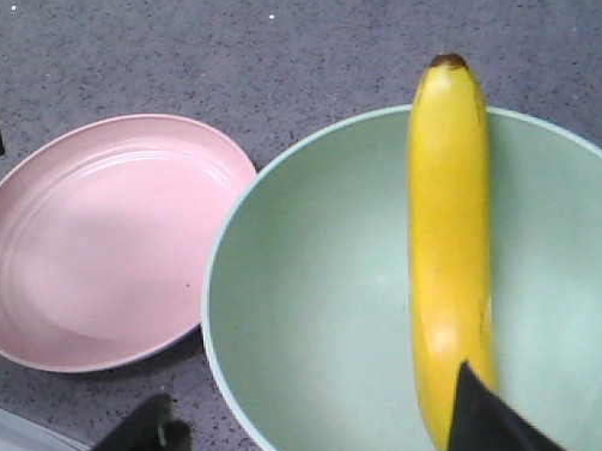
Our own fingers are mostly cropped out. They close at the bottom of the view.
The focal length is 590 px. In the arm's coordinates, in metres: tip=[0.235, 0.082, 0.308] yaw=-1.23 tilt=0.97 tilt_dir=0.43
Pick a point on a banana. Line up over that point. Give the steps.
Banana: pixel (449, 261)
Going straight down, the gripper lands: below the image
Error right in the image ≈ 0.048 m
Error up in the image ≈ 0.122 m
Image right, in the arm's axes = (cos(yaw), sin(yaw)) = (cos(-1.23), sin(-1.23)) = (0.334, -0.942)
Image up, in the arm's axes = (-sin(yaw), cos(yaw)) = (0.942, 0.334)
Move = error right × image right + error up × image up = 0.048 × (0.334, -0.942) + 0.122 × (0.942, 0.334) = (0.131, -0.004) m
Goal = tip + move = (0.235, 0.082) + (0.131, -0.004) = (0.366, 0.078) m
Length of the move = √(0.131² + (-0.004)²) = 0.131 m
Lined up before moving (within 0.02 m)? 0.131 ≥ 0.02, so no
